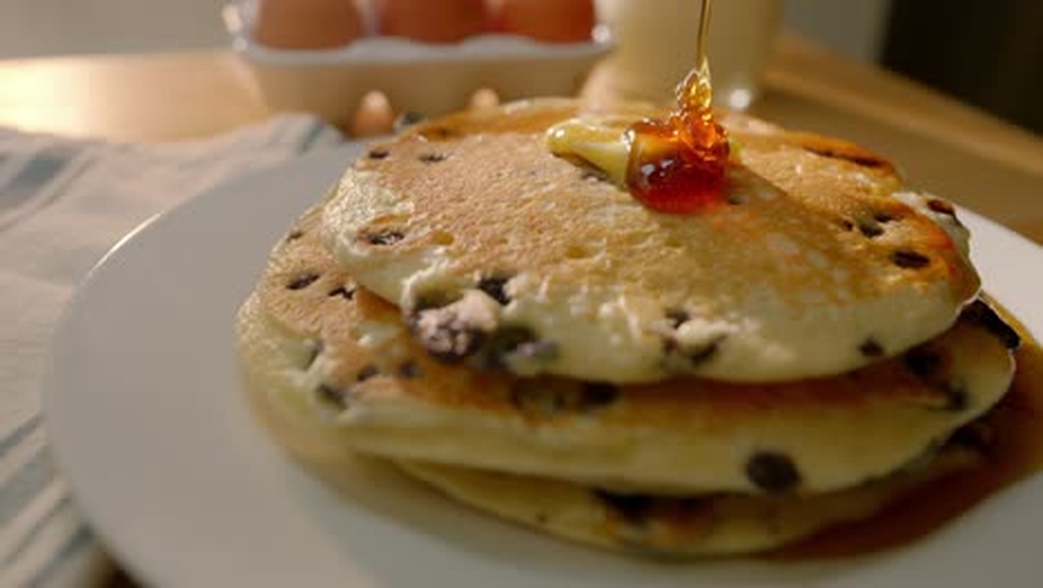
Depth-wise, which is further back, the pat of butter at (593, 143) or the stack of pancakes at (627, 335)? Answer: The pat of butter.
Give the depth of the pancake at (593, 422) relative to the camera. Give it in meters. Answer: 0.253 meters.
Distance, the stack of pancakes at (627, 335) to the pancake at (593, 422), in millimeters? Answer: 15 millimeters.
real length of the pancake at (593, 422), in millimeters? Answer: 126 millimeters.
